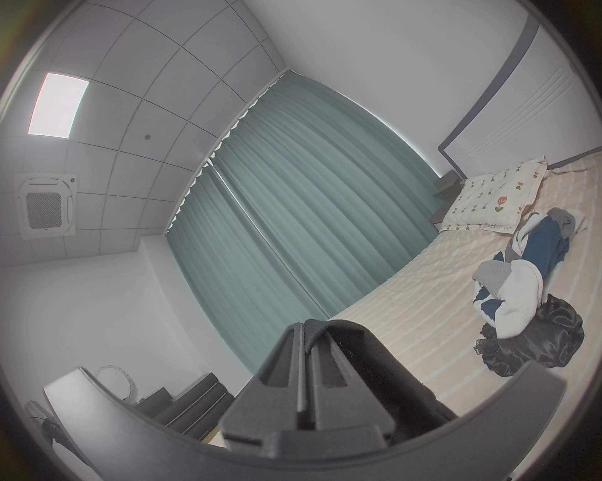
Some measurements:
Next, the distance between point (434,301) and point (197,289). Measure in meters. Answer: I'd say 2.792 meters.
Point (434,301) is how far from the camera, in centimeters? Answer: Approximately 50.9 centimeters.
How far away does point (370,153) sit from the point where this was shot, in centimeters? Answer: Its depth is about 135.4 centimeters.
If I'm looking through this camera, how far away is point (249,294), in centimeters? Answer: 188.2 centimeters or so.
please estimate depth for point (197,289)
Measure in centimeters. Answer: Estimated at 221.8 centimeters.
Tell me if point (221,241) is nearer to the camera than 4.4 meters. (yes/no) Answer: Yes.
